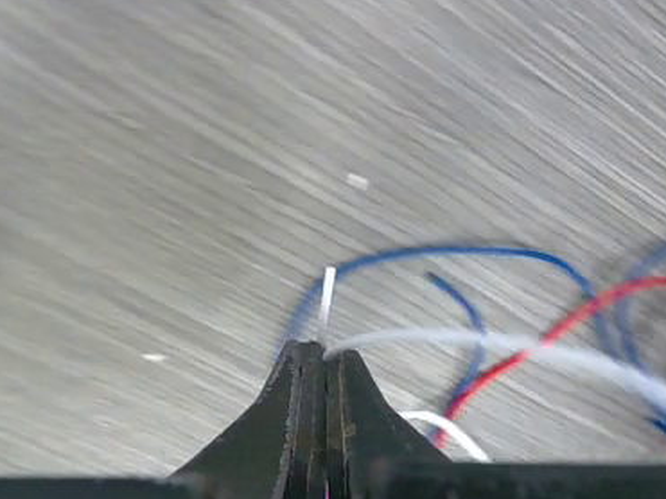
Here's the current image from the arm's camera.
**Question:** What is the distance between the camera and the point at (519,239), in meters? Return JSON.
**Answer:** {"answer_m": 0.202}

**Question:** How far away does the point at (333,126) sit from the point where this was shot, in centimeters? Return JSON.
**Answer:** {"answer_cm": 18.6}

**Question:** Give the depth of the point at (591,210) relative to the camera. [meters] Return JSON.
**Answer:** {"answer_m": 0.204}

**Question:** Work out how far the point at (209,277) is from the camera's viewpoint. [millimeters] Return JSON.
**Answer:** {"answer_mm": 188}

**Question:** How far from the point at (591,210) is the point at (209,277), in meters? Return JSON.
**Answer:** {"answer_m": 0.111}

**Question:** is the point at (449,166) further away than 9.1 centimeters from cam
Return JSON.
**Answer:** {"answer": true}

